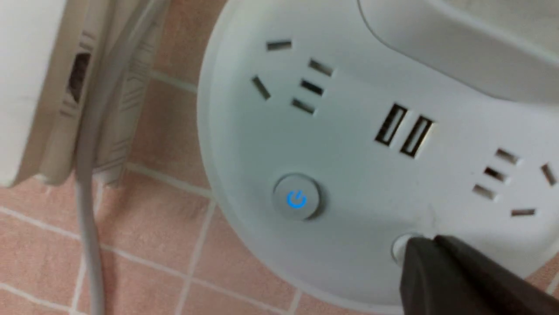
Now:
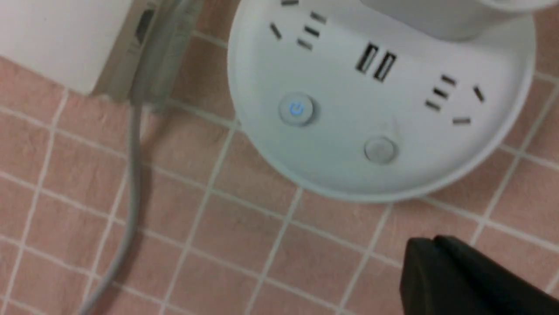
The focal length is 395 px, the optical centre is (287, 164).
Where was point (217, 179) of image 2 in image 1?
[198, 263]
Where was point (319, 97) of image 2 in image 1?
[327, 180]
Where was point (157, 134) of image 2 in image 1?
[117, 210]
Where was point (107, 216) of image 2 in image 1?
[67, 309]
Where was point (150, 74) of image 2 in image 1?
[99, 141]
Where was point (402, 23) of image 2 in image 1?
[441, 76]
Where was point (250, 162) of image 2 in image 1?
[238, 242]
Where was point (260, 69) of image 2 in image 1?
[242, 142]
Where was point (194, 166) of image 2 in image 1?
[167, 248]
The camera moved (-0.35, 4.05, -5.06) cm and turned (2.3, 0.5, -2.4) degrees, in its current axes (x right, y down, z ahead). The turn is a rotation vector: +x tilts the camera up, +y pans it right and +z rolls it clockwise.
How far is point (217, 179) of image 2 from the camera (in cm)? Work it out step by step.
Match in image 1: (198, 263)
Lens distortion: small
With the camera's turn undone = (198, 263) rotated by (-2.3, -0.5, 2.4) degrees = (189, 276)
Parallax in y = 276 − 179 = 97 px
Pixels from centre = 276 − 164 = 112 px
Depth = (focal length × move down − pixels from centre × move ahead) / parallax = (395 × 4.05 − 112 × (-5.06)) / 97 = (1599.75 − (-566.72)) / 97 = 2166.47 / 97 = 22.3 cm
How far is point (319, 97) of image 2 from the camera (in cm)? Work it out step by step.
Match in image 1: (327, 180)
Lens distortion: small
With the camera's turn undone = (327, 180) rotated by (-2.3, -0.5, 2.4) degrees = (323, 197)
Parallax in y = 197 − 97 = 100 px
Pixels from centre = 197 − 164 = 33 px
Depth = (focal length × move down − pixels from centre × move ahead) / parallax = (395 × 4.05 − 33 × (-5.06)) / 100 = (1599.75 − (-166.98)) / 100 = 1766.73 / 100 = 17.7 cm
